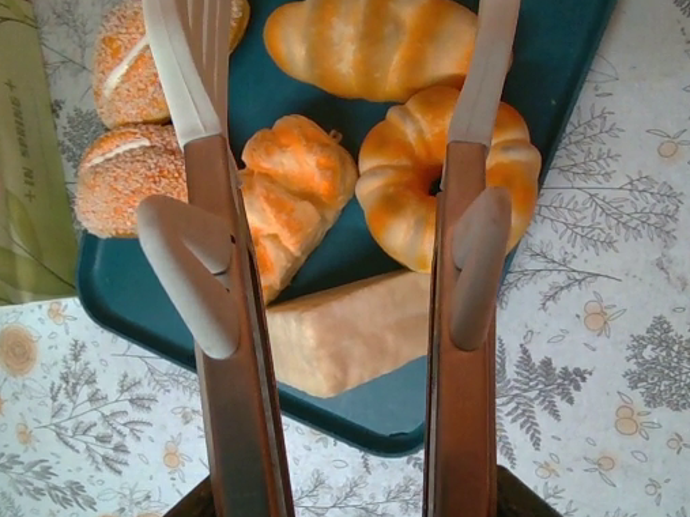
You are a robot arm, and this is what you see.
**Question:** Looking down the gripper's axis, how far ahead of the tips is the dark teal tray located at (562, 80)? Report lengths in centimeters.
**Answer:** Close to 22.7 centimeters.

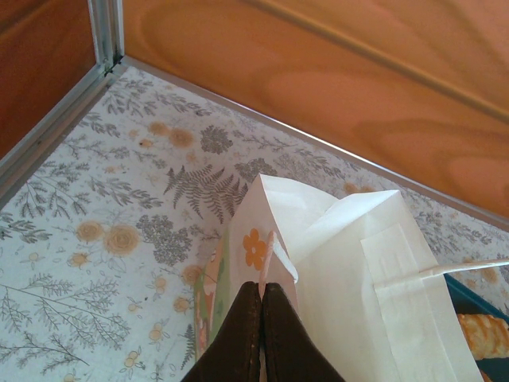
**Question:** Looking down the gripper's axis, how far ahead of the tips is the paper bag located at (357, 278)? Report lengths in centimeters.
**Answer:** Close to 11.9 centimeters.

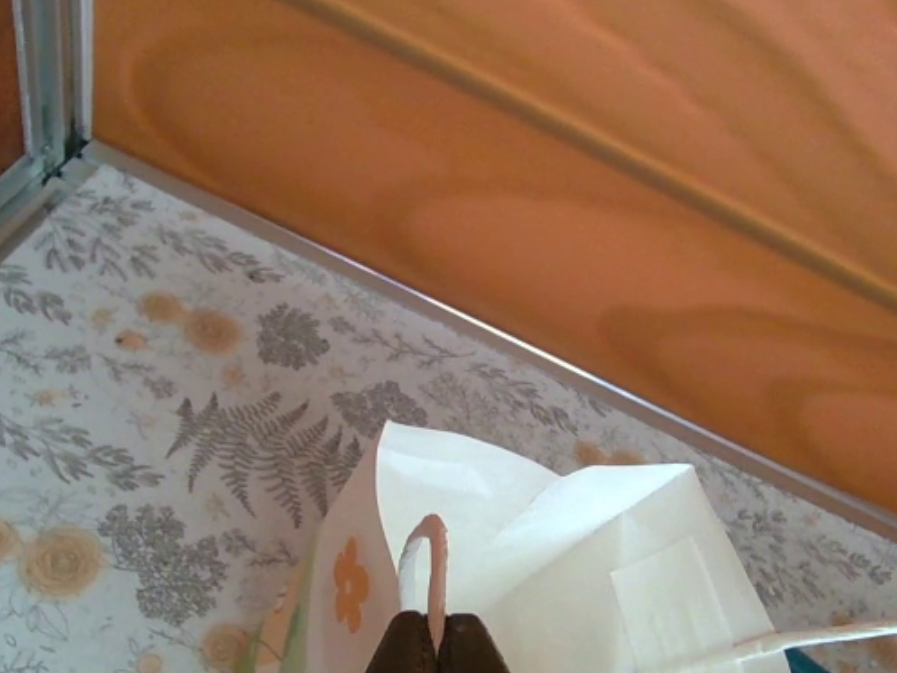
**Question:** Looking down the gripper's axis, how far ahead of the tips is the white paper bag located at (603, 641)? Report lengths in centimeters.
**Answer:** Close to 10.6 centimeters.

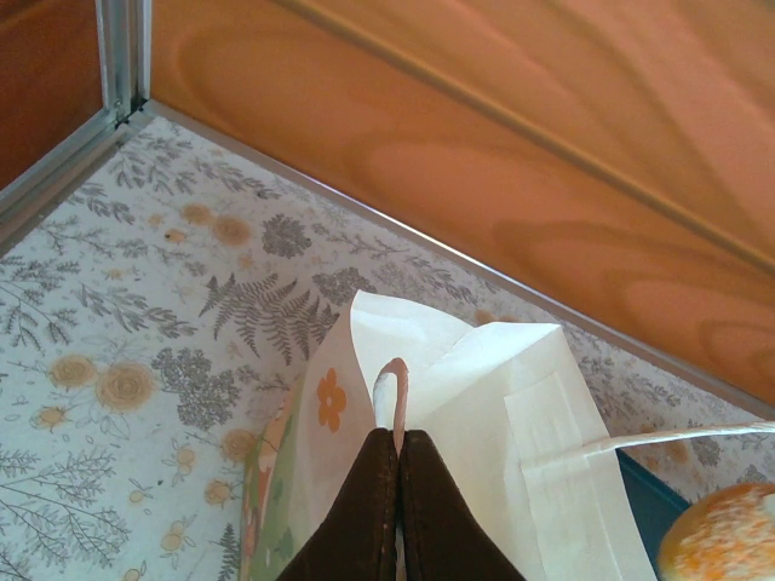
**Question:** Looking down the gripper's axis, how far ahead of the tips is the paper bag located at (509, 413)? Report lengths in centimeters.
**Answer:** Close to 11.8 centimeters.

